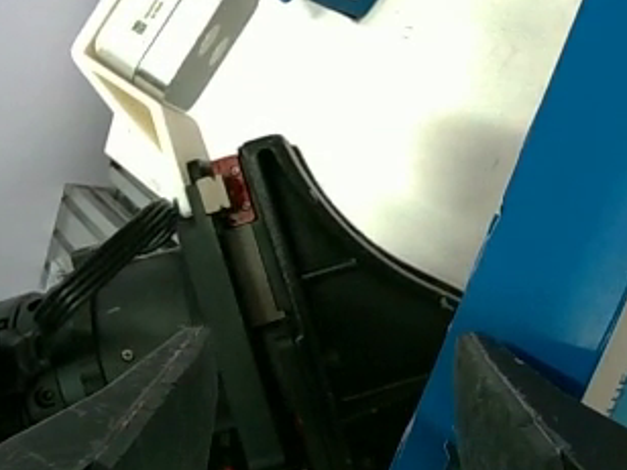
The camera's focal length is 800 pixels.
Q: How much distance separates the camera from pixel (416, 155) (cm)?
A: 33.5 cm
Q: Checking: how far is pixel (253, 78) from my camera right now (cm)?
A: 44.4 cm
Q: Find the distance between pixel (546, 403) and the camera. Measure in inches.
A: 4.0 in
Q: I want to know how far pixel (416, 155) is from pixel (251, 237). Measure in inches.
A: 5.8 in
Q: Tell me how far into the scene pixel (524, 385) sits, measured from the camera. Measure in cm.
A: 10.9 cm
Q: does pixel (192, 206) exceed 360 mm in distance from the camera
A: no
